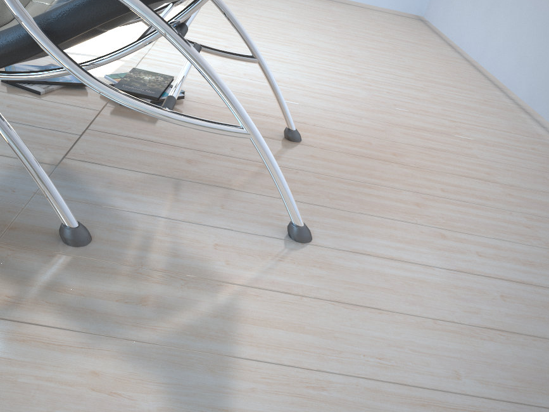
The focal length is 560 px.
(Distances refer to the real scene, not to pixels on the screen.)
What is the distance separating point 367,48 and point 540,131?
1492 mm

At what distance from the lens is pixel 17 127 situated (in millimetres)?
1908

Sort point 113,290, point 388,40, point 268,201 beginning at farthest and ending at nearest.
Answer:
point 388,40
point 268,201
point 113,290

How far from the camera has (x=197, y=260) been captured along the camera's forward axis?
4.81ft

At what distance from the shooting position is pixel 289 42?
152 inches

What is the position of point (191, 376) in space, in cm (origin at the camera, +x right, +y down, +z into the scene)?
(-17, 34, 113)

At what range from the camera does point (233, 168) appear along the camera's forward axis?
6.49ft

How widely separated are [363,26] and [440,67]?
1.08 meters

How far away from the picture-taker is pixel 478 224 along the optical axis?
6.60ft

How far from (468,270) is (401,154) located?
842mm

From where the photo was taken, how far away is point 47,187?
4.42 ft

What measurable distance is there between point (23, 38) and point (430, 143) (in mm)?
1852

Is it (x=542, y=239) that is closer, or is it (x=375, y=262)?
(x=375, y=262)

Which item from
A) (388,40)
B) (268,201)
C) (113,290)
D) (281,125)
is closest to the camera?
(113,290)

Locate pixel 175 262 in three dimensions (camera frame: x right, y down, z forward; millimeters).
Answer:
(-254, 146, 1439)

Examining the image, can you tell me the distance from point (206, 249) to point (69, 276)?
37 cm

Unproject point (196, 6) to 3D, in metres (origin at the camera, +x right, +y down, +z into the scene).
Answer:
(-0.20, -0.50, 1.41)

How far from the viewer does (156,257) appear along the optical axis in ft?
4.73

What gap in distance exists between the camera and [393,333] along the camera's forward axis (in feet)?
4.53

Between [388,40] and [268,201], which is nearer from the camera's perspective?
[268,201]

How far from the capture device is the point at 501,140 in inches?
115

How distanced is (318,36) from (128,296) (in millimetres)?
3365
